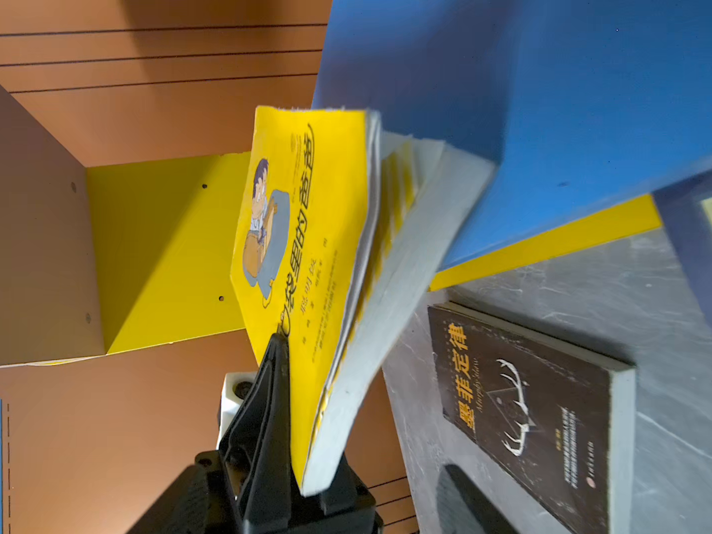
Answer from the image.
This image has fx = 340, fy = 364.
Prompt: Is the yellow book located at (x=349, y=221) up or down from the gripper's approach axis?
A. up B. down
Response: A

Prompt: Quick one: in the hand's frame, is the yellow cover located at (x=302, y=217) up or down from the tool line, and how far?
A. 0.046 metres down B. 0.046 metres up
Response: B

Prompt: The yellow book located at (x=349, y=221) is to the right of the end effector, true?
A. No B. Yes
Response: B

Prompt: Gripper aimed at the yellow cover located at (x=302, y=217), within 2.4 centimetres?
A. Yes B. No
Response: B

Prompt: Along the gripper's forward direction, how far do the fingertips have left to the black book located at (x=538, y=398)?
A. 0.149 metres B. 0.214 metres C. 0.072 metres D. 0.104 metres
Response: A

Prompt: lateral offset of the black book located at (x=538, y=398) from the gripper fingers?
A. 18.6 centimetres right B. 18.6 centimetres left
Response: A

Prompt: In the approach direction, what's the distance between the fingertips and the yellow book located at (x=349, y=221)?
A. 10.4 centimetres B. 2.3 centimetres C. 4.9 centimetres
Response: C

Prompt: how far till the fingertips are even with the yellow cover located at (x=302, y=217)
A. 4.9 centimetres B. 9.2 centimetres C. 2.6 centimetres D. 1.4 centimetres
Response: B

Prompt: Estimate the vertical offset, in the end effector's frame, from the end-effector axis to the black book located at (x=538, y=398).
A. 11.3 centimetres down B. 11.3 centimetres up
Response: A

